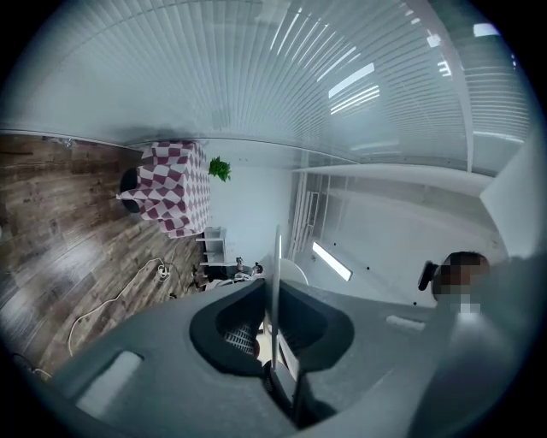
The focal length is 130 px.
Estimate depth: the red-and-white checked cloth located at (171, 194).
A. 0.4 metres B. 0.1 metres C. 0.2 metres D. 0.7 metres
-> D
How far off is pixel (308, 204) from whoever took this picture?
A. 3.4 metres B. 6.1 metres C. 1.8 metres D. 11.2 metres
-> A
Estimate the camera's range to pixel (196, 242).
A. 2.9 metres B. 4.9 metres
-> A
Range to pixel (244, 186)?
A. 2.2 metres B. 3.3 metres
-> B
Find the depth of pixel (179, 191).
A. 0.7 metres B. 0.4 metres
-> A
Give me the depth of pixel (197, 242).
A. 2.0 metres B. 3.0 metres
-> B
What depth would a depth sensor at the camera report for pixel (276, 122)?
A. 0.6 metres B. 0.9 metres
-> A
